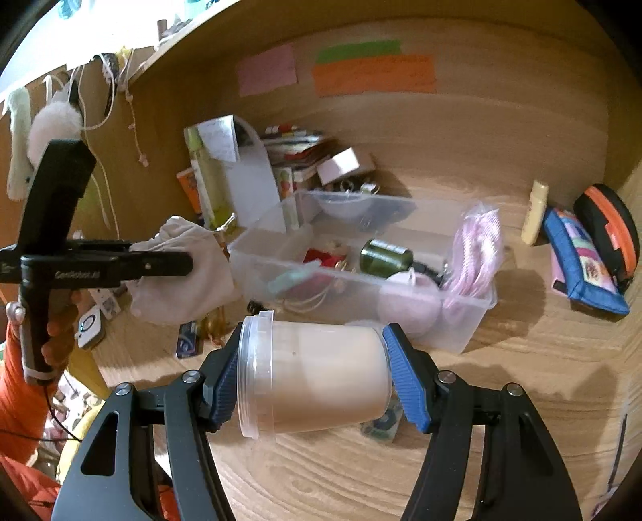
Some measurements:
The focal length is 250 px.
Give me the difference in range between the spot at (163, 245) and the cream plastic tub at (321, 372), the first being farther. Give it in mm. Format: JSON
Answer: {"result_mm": 78}
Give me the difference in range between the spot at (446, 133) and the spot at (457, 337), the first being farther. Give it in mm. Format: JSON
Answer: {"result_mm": 123}
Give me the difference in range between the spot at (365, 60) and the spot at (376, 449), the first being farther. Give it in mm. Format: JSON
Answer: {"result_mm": 140}
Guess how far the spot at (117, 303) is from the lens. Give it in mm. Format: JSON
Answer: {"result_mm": 313}
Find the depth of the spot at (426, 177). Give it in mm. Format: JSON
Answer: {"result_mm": 365}
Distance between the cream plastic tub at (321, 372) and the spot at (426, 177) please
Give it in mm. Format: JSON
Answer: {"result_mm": 377}
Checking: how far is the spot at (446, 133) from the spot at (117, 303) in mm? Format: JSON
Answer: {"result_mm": 593}
